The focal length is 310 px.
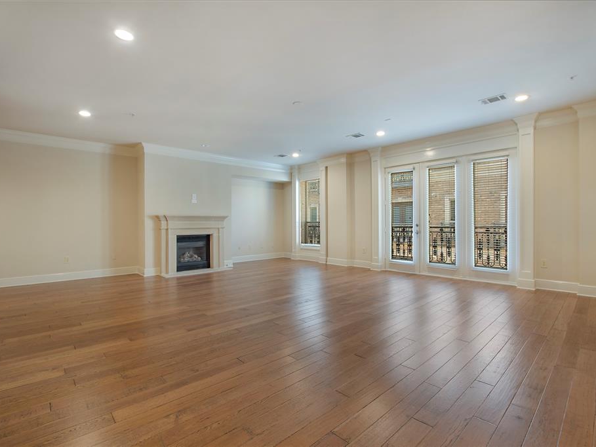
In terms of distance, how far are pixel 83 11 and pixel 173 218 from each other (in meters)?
4.64

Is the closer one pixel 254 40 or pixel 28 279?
pixel 254 40

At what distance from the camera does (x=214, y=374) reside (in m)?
2.28

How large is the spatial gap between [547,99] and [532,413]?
425cm

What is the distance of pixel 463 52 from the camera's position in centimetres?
298

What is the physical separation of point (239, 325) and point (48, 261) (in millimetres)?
4808

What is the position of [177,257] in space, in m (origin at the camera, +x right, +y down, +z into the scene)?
(-2.68, 0.77, 6.99)

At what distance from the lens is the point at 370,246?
285 inches

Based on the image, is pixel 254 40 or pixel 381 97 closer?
pixel 254 40

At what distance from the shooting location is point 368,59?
10.2ft

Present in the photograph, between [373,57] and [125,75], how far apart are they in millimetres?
2681

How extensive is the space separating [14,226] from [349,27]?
255 inches

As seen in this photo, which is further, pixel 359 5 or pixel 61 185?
pixel 61 185

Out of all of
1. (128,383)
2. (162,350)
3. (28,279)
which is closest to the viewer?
(128,383)

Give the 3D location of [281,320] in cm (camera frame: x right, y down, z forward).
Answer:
(-18, 110, 353)

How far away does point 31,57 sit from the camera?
10.2 ft

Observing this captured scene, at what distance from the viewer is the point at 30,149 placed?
5798 mm

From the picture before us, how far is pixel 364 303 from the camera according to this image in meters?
4.16

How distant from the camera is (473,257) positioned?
5680mm

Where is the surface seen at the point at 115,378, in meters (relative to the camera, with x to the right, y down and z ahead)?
(-1.30, 1.11, 2.26)

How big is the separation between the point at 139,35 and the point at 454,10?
8.59 feet

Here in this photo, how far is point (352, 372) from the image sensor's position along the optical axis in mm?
2270

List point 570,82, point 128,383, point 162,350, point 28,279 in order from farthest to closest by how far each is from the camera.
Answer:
point 28,279
point 570,82
point 162,350
point 128,383
